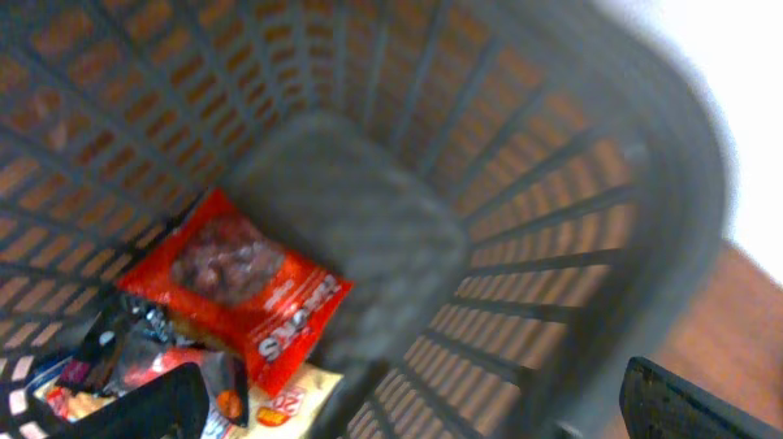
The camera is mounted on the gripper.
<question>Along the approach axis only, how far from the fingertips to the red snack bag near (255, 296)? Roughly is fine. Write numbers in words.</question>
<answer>twenty-two centimetres</answer>
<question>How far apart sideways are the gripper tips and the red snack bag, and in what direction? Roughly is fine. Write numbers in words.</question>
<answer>left by thirteen centimetres</answer>
